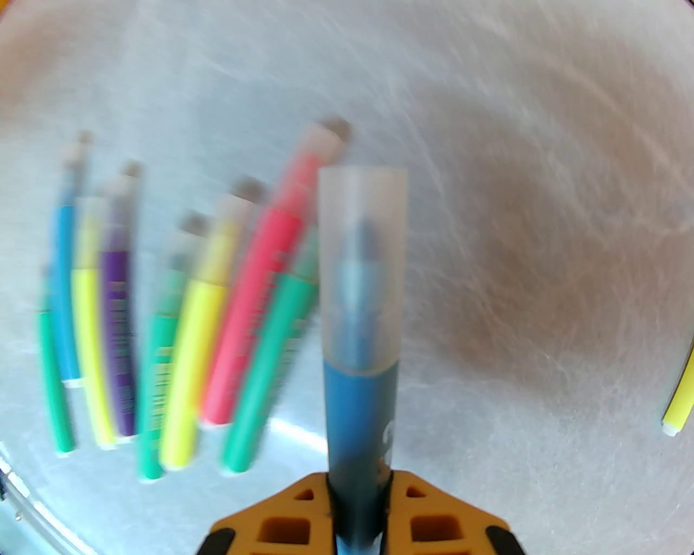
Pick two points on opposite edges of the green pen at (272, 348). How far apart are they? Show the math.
True span ≈ 1.5 cm
Opposite edges: (257, 343), (292, 355)
Apparent span = √((292 − 257)² + (355 − 343)²) = 37 px
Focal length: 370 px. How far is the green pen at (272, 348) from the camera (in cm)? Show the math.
Distance from the camera = focal length × true span / apparent span = 370 × 1.5 / 37 = 15.0 cm
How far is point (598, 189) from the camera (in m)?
0.133
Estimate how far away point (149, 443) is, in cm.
14.9
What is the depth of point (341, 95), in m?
0.136
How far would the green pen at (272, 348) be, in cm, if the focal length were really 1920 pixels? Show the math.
Distance from the camera = focal length × true span / apparent span = 1920 × 1.5 / 37 = 77.8 cm
